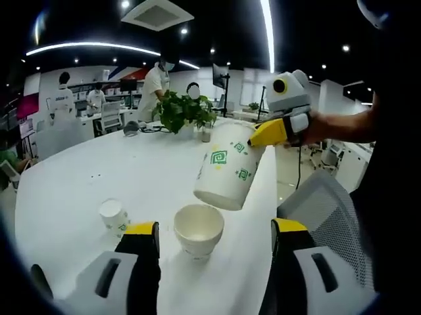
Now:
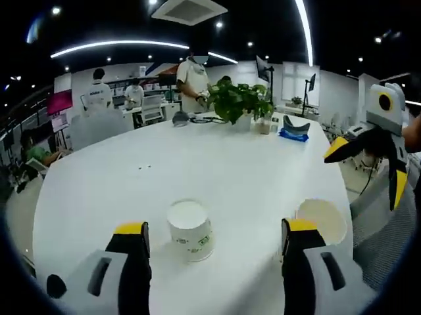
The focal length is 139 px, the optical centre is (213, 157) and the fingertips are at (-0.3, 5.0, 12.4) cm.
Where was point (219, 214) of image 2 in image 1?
[147, 215]
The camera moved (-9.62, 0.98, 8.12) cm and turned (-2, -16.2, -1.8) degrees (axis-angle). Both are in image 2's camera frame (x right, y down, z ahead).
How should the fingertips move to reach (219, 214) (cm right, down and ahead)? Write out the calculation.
In image 1: (147, 215)
Lens distortion: too large to triangulate
Estimated depth ≈ 26.3 cm
Right of the camera ≈ 1.1 cm
Down from the camera ≈ 11.6 cm
From the fingertips = (right, down, depth) - fingertips = (1.1, 11.6, 26.3) - (-0.3, 5.0, 12.4) = (1.4, 6.6, 13.9) cm
Between the fingers? no
